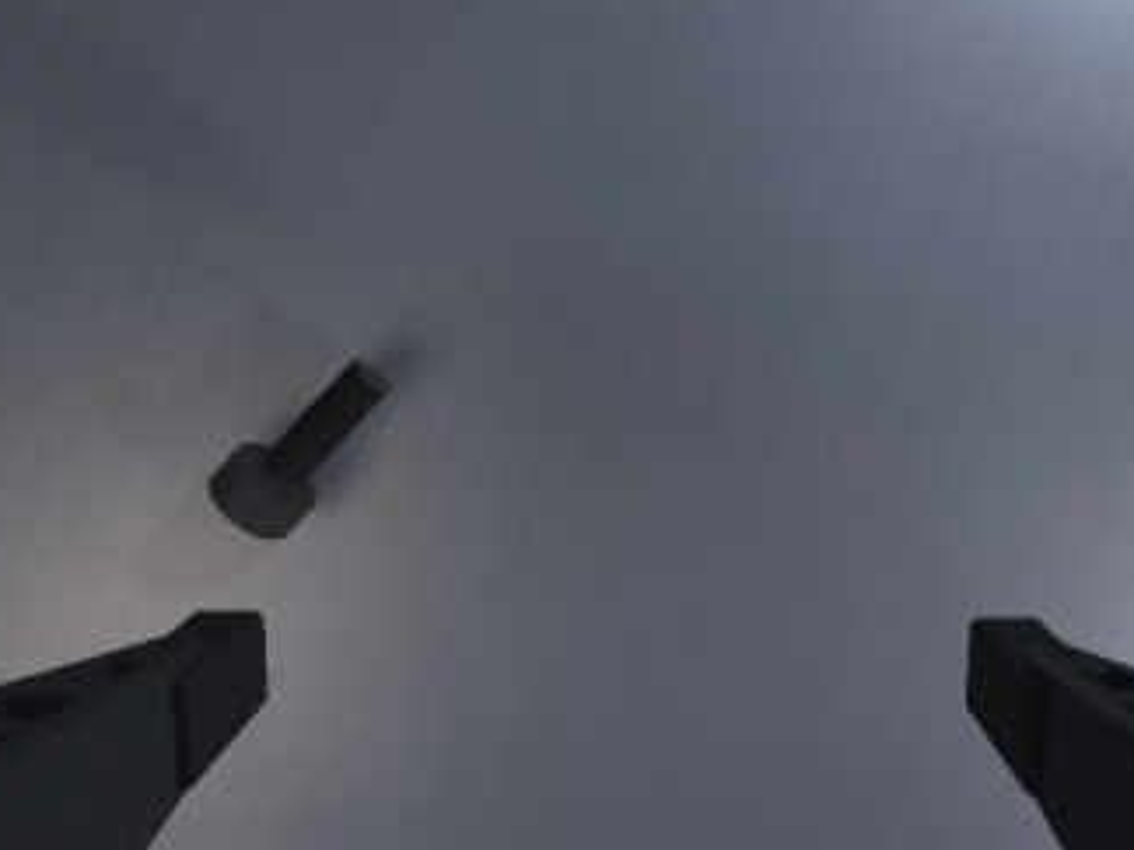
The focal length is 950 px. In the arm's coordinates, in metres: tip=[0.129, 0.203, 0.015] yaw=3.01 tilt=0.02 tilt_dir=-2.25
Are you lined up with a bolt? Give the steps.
Bolt: at (281, 473)
Spot straight below the gripper: (626, 519)
Offset right in the image ≈ -0.067 m
Offset up in the image ≈ 0.012 m
Image right, in the arm's axes = (cos(yaw), sin(yaw)) = (cos(3.01), sin(3.01)) = (-0.991, 0.131)
Image up, in the arm's axes = (-sin(yaw), cos(yaw)) = (-0.131, -0.991)
Move = offset right × image right + offset up × image up = -0.067 × (-0.991, 0.131) + 0.012 × (-0.131, -0.991) = (0.065, -0.021) m
Goal = tip + move = (0.129, 0.203) + (0.065, -0.021) = (0.194, 0.182) m
Distance to move = √(0.065² + (-0.021)²) = 0.068 m
Lined up (within 0.02 m)? 0.068 ≥ 0.02, so no
